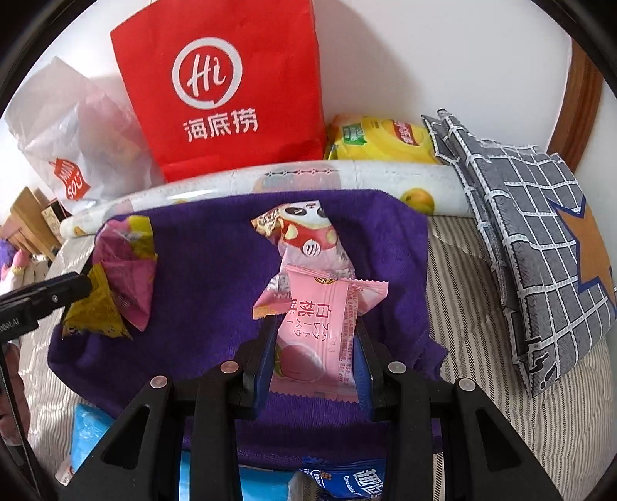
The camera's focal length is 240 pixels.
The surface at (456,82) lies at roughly 22.3 cm from the camera.
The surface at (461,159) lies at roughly 20.7 cm from the camera.
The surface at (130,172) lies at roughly 25.0 cm from the camera.
